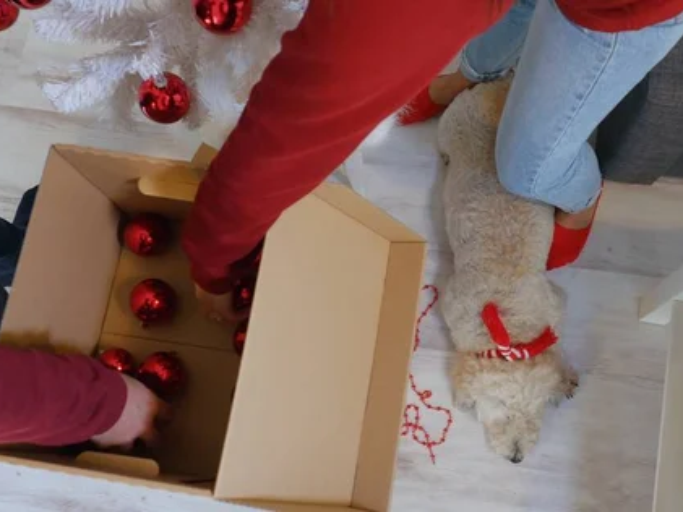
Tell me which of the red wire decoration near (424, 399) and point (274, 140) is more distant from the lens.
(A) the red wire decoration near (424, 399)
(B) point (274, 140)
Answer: (A) the red wire decoration near (424, 399)
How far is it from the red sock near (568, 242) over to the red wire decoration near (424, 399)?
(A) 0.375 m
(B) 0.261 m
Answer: (A) 0.375 m
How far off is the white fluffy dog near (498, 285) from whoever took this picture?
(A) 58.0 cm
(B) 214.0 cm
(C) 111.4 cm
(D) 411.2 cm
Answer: (B) 214.0 cm
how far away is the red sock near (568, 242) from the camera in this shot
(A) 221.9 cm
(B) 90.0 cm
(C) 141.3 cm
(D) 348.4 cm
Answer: (A) 221.9 cm
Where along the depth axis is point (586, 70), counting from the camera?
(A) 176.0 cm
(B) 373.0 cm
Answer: (A) 176.0 cm
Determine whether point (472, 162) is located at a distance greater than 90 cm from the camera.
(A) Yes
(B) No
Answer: (A) Yes
